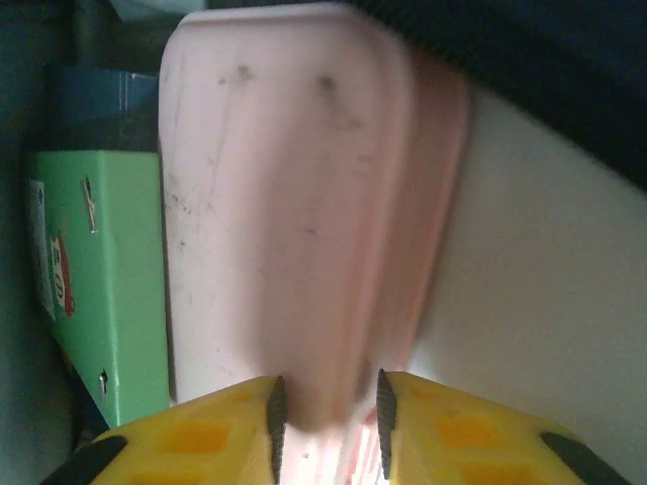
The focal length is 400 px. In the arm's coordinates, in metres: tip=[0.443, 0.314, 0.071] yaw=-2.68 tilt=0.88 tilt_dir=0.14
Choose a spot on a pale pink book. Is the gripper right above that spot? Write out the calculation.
Pale pink book: at (293, 202)
Spot straight below the gripper: (332, 394)
Error right in the picture ≈ -0.006 m
Error up in the picture ≈ 0.044 m
Picture right, in the arm's axes = (cos(yaw), sin(yaw)) = (cos(-2.68), sin(-2.68)) = (-0.895, -0.445)
Picture up, in the arm's axes = (-sin(yaw), cos(yaw)) = (0.445, -0.895)
Move = error right * picture right + error up * picture up = -0.006 * (-0.895, -0.445) + 0.044 * (0.445, -0.895) = (0.025, -0.037) m
Target = tip + move = (0.443, 0.314) + (0.025, -0.037) = (0.468, 0.277) m
Length of the move = sqrt(0.025^2 + (-0.037)^2) = 0.045 m
Lined up (within 0.02 m)? 0.045 >= 0.02, so no
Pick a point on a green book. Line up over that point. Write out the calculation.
Green book: at (111, 283)
Spot straight below the gripper: (332, 394)
Error right in the picture ≈ -0.067 m
Error up in the picture ≈ 0.018 m
Picture right, in the arm's axes = (cos(yaw), sin(yaw)) = (cos(-2.68), sin(-2.68)) = (-0.895, -0.445)
Picture up, in the arm's axes = (-sin(yaw), cos(yaw)) = (0.445, -0.895)
Move = error right * picture right + error up * picture up = -0.067 * (-0.895, -0.445) + 0.018 * (0.445, -0.895) = (0.068, 0.014) m
Target = tip + move = (0.443, 0.314) + (0.068, 0.014) = (0.511, 0.328) m
Length of the move = sqrt(0.068^2 + 0.014^2) = 0.069 m
Lined up already (within 0.02 m)? 0.069 >= 0.02, so no
